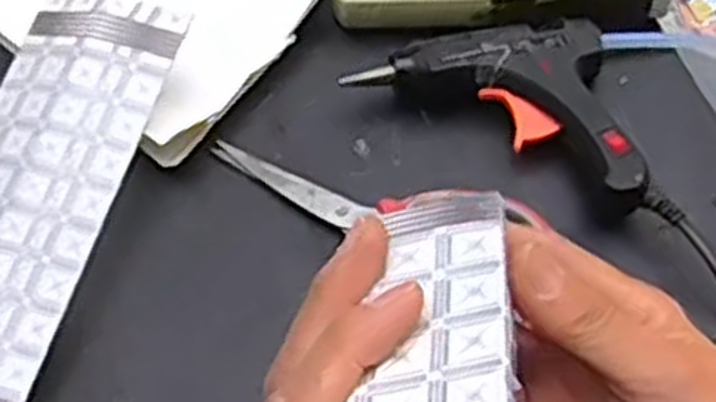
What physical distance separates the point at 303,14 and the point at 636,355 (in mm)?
267

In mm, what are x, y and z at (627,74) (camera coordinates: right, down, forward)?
(130, -61, 493)

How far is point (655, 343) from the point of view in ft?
1.02

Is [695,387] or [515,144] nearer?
[695,387]

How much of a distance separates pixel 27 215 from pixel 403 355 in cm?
24.0

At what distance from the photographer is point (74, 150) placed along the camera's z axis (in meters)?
0.46

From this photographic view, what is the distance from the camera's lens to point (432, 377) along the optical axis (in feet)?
0.83

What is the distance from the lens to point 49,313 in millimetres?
430

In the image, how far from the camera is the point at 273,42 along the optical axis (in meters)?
0.50

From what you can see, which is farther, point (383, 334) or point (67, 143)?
point (67, 143)

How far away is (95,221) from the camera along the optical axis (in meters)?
0.45

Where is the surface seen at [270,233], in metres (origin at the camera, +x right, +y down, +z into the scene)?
(-0.039, 0.015, 0.463)

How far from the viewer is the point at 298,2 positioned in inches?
20.01

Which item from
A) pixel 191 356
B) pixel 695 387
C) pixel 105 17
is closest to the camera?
pixel 695 387

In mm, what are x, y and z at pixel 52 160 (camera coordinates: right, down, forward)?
(-131, -17, 456)

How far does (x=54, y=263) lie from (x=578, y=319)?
0.762 feet

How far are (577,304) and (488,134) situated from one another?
179 mm

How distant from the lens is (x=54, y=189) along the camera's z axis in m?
0.45

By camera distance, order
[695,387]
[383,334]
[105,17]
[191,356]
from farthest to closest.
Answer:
[105,17] > [191,356] > [695,387] > [383,334]

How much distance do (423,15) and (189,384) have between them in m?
0.21

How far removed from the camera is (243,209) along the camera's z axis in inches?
18.50

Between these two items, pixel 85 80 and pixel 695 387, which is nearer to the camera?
pixel 695 387

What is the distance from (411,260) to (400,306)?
0.03 meters
